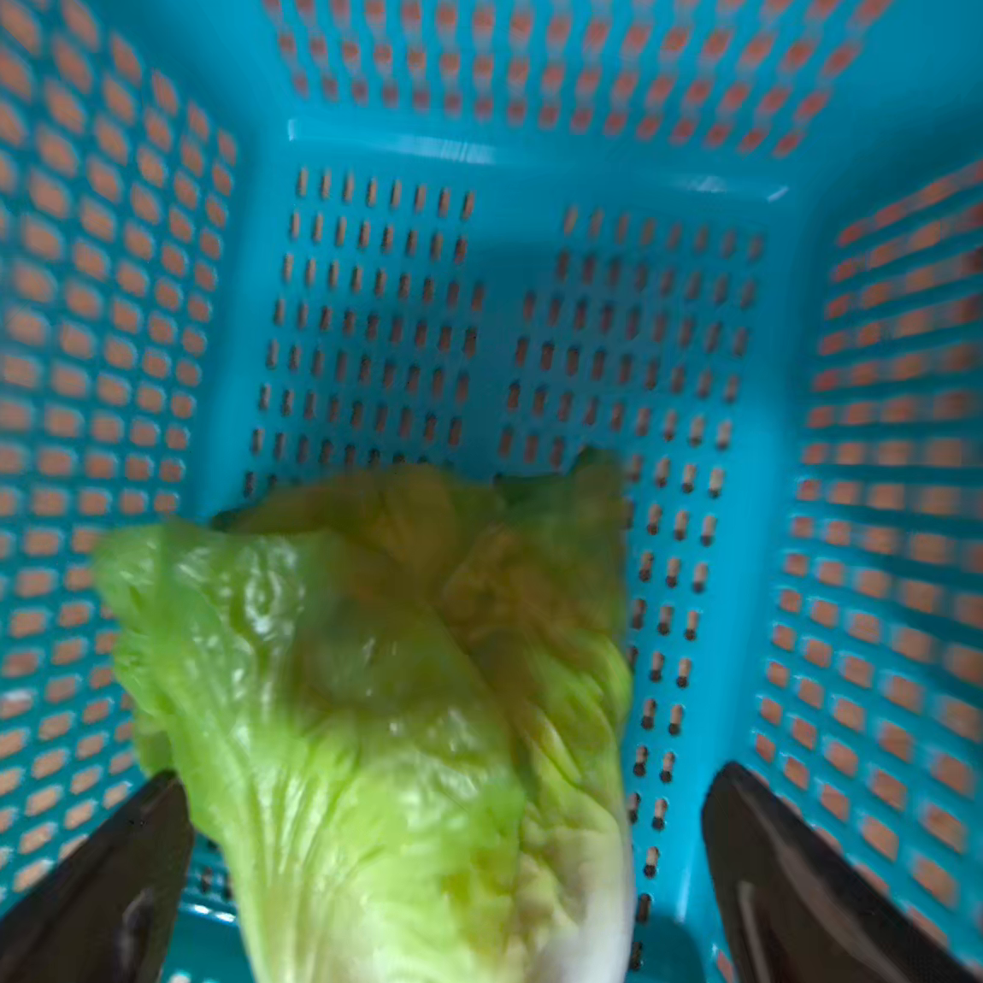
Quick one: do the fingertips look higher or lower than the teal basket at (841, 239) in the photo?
In the photo, the fingertips appear lower than the teal basket at (841, 239).

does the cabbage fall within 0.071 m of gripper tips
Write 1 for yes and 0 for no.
1

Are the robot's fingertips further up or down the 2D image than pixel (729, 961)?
The robot's fingertips are further up in the 2D image.

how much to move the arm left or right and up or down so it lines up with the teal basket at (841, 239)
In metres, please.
That's 0.12 m right and 0.07 m up.

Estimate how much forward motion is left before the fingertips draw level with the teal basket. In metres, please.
0.13 m from the fingertips.

